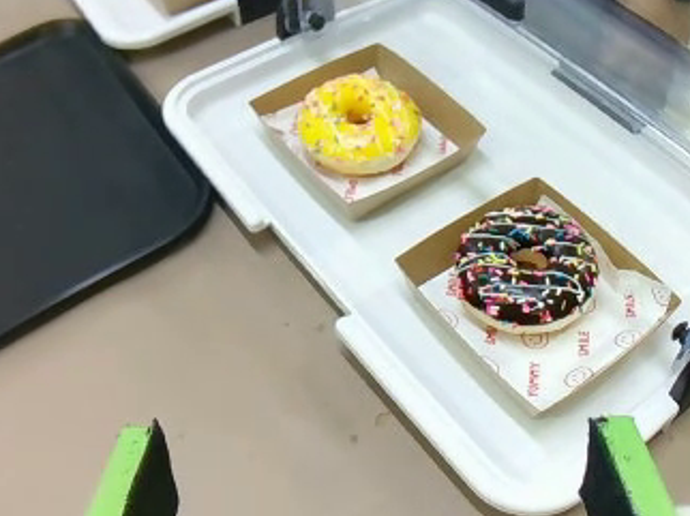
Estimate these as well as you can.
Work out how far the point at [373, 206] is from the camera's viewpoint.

56.0 centimetres.

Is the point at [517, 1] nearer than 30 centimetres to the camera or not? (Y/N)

N.

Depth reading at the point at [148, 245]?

55.9 centimetres.

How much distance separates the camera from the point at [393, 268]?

53.2 centimetres.

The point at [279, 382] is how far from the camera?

48.6 centimetres.

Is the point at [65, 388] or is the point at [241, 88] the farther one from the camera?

The point at [241, 88].

